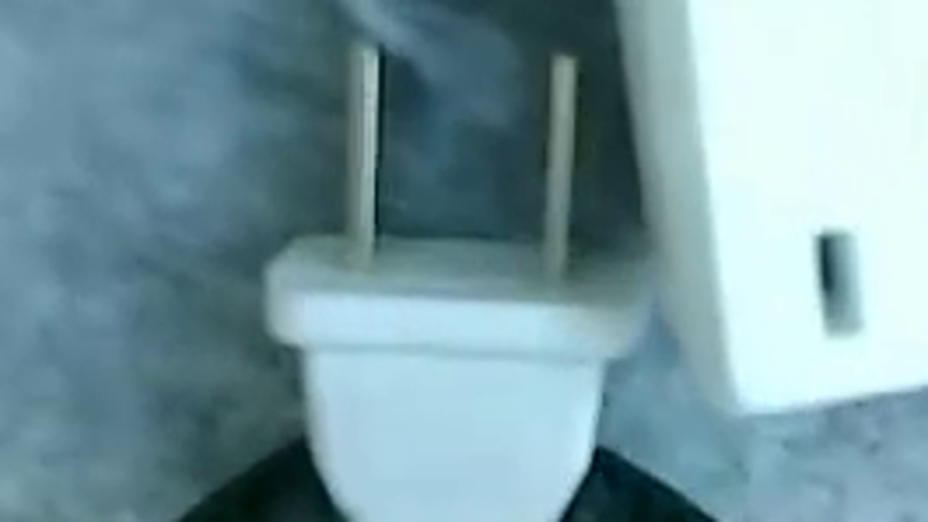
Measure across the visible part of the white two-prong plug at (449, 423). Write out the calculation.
True size ≈ 1.9 cm
Edges: (303, 379), (588, 465)
Apparent size = √((588 - 303)² + (465 - 379)²) = 298 px
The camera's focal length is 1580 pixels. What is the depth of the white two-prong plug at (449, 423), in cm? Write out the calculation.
Distance from the camera = focal length × true size / apparent size = 1580 × 1.9 / 298 = 10.1 cm
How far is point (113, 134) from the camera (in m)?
0.10
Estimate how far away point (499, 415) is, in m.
0.10
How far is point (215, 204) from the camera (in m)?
0.10
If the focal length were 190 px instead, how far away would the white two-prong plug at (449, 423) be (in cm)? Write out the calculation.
Distance from the camera = focal length × true size / apparent size = 190 × 1.9 / 298 = 1.2 cm
